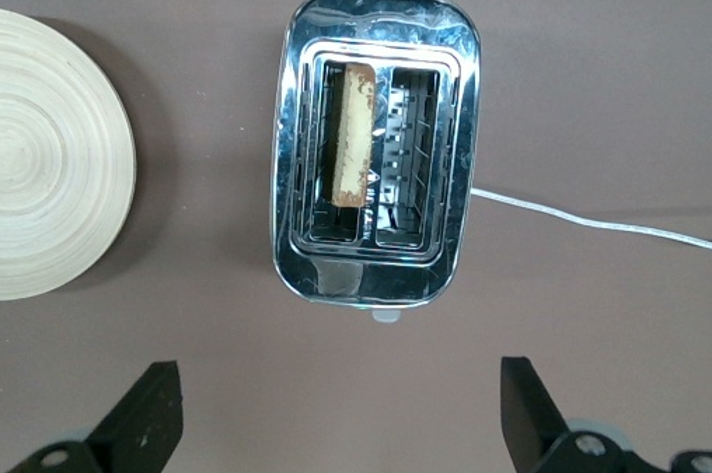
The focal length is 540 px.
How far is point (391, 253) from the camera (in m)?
0.427
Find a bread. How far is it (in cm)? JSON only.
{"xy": [352, 135], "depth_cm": 40.1}
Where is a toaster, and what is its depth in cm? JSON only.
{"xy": [377, 163], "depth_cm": 42.0}
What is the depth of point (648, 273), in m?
0.626
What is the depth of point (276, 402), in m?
0.636
